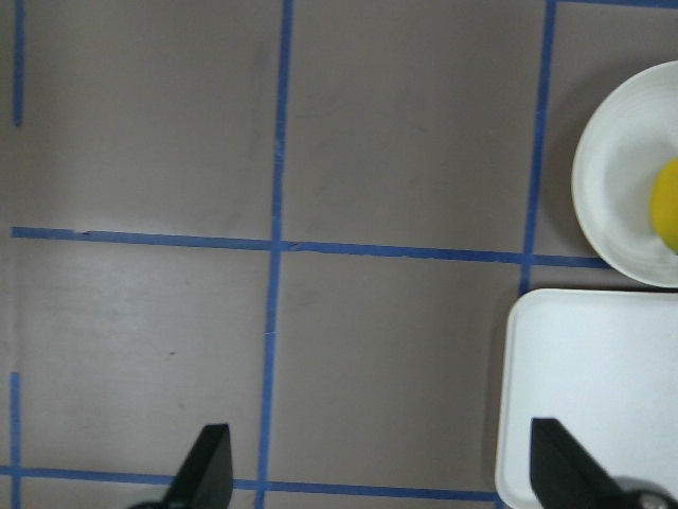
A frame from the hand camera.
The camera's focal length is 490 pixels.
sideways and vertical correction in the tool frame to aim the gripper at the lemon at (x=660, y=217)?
right 27.4 centimeters and up 5.9 centimeters
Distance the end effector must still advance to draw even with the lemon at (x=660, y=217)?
approx. 29.0 centimeters
